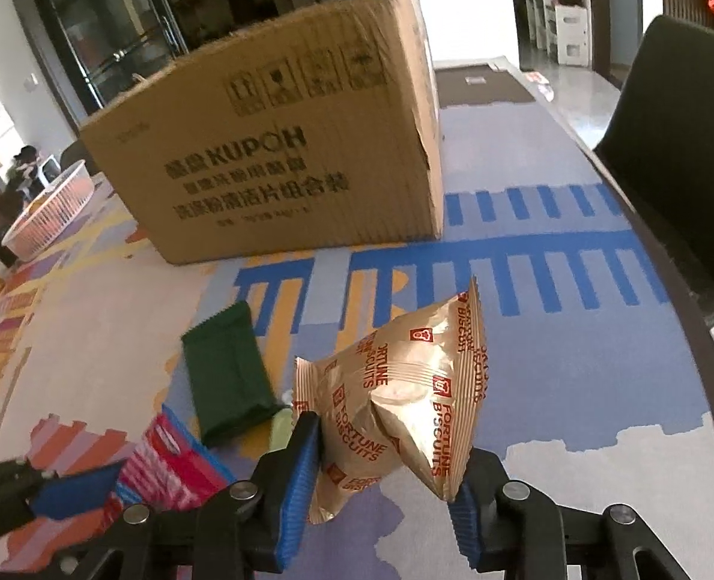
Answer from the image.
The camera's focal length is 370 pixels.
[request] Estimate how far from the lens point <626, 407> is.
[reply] 0.128 m
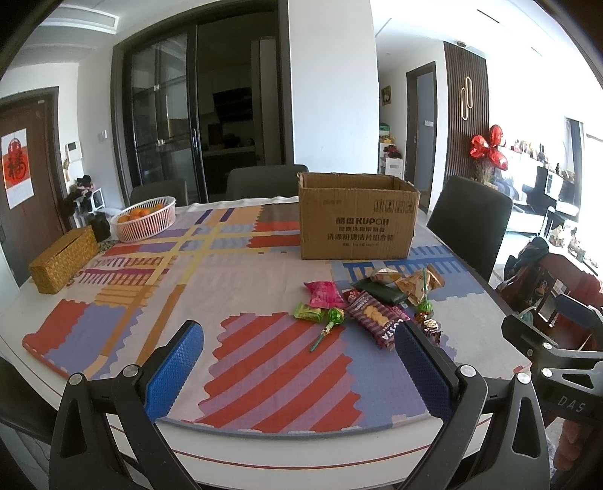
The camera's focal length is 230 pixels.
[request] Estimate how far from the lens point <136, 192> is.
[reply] 0.907 m
